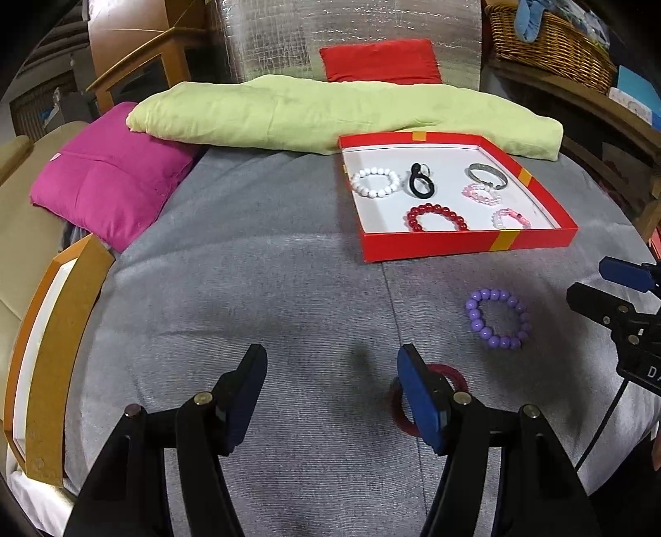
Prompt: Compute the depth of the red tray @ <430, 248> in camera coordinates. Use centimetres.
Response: 20.2

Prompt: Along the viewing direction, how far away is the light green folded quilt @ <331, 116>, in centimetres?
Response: 33.5

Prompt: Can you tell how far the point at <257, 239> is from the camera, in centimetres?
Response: 25.4

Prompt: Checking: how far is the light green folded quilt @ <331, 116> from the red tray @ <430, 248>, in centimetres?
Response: 28.1

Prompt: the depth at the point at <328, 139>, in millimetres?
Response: 354

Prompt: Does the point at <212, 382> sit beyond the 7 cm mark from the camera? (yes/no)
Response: Yes

